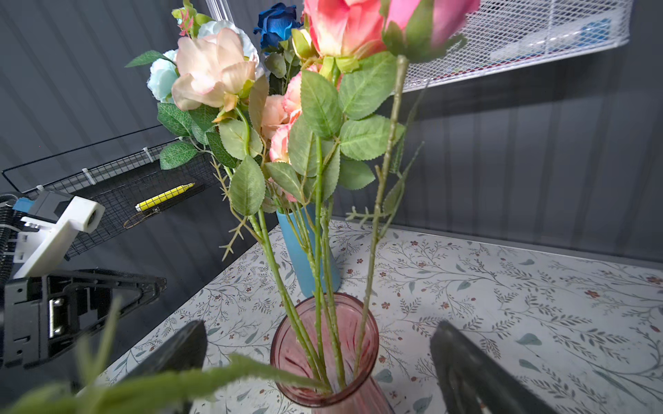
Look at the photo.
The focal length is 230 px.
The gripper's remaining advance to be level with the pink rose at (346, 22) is 0.123m.
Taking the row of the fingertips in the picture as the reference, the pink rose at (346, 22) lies above it.
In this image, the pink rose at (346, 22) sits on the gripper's right.
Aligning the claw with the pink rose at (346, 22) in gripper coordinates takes 0.020m right and 0.117m up.
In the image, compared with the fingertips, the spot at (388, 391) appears lower.
